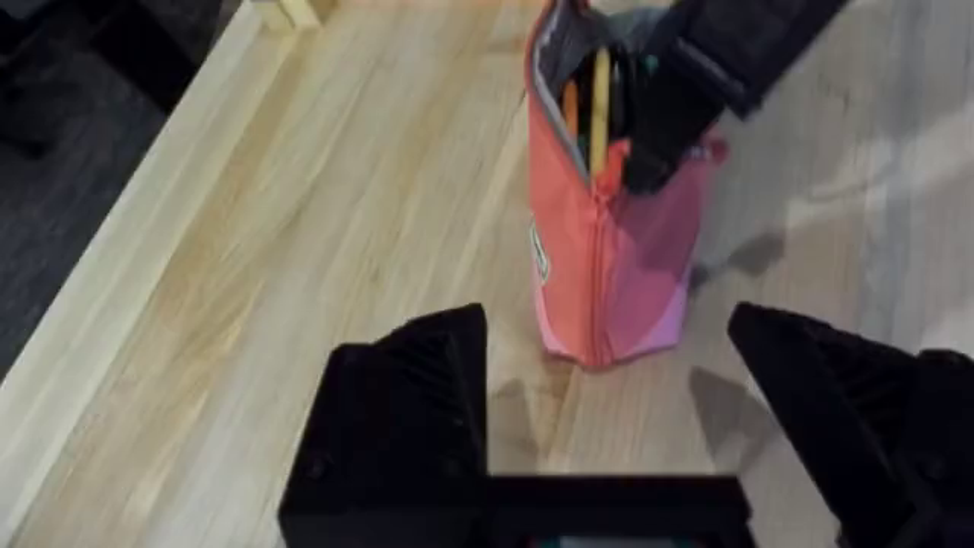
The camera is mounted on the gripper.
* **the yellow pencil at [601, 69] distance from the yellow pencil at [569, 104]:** 0.030m
